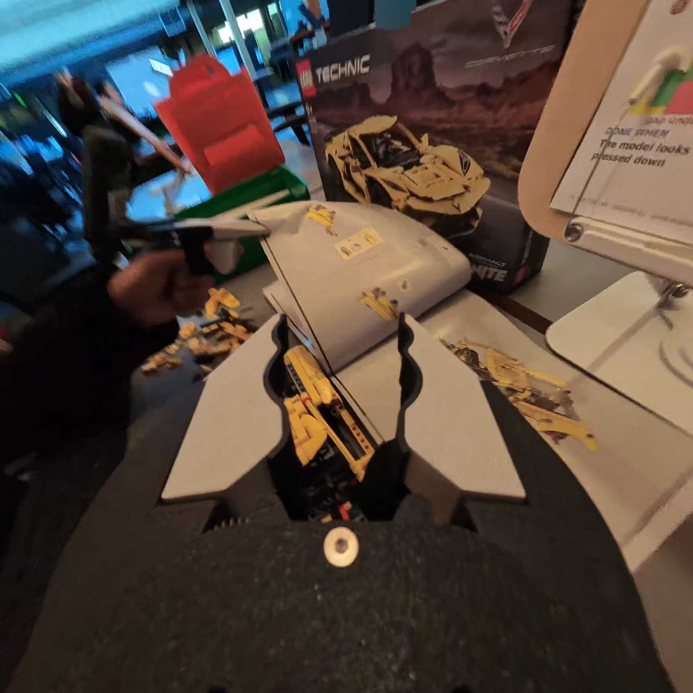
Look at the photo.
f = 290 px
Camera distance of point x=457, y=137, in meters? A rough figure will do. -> 0.30m
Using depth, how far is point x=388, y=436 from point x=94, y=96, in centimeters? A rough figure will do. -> 344cm
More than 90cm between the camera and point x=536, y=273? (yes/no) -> no
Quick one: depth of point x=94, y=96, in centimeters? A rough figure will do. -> 224cm
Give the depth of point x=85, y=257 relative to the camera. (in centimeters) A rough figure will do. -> 104cm
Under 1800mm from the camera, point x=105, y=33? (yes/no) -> no
